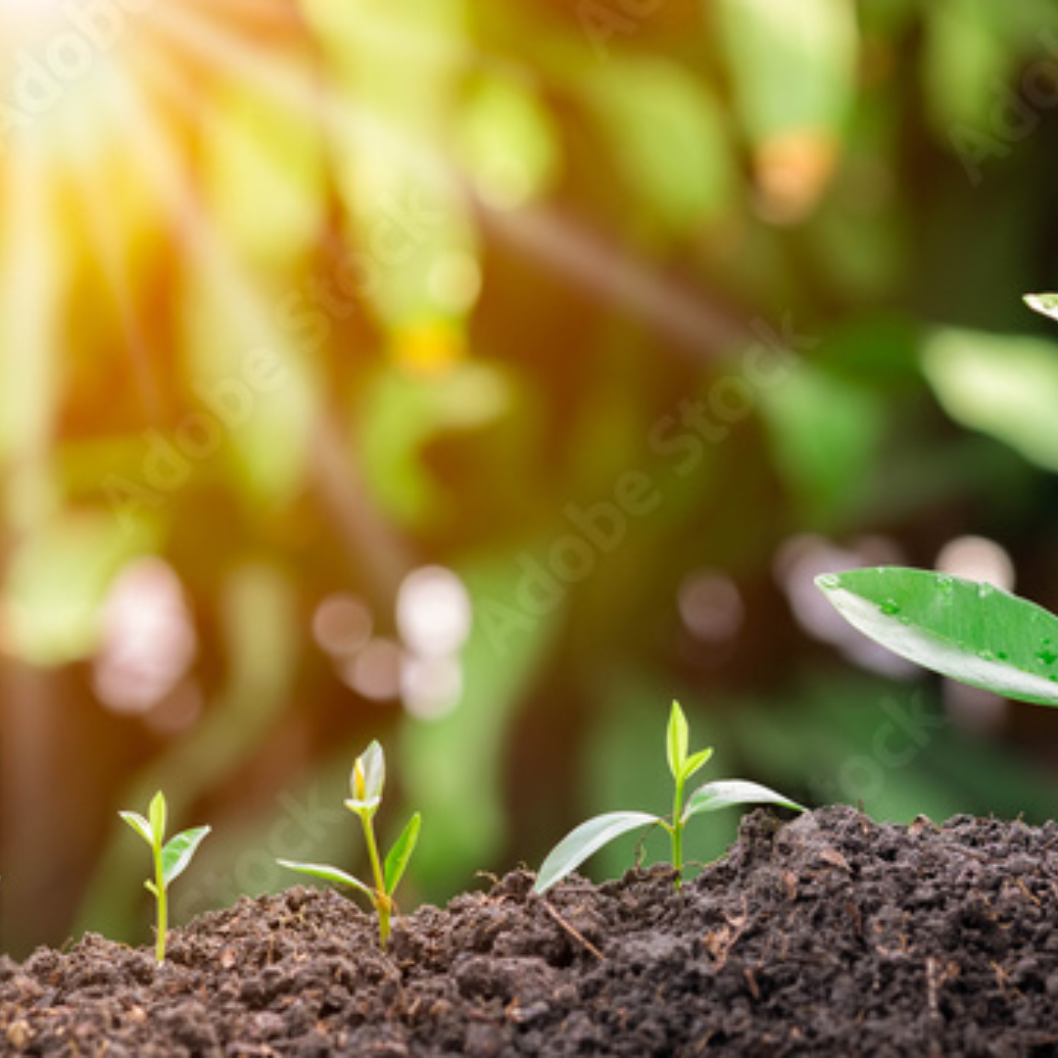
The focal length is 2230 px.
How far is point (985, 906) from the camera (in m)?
0.516
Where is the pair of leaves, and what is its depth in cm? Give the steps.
Pixel: (642, 821)
Edge pixels: (539, 868), (771, 789)
Size in pixels = √((771 - 539)² + (868 - 789)²) = 245 px
Real size ≈ 6.0 cm
Distance from the camera = focal length × real size / size in pixels = 2230 × 6.0 / 245 = 54.6 cm
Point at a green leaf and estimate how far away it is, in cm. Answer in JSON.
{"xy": [977, 636], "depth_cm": 55.2}
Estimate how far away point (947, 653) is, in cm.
54.6
